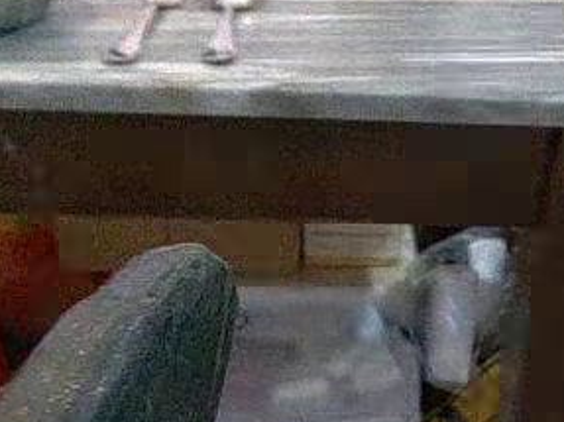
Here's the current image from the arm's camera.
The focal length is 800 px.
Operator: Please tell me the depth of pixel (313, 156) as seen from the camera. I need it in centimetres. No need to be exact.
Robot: approximately 48 cm
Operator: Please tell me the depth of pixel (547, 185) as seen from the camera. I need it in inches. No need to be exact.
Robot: approximately 19 in
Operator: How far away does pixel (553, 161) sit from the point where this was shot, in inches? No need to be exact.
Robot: approximately 18 in
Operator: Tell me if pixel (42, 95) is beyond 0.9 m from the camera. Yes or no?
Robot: no
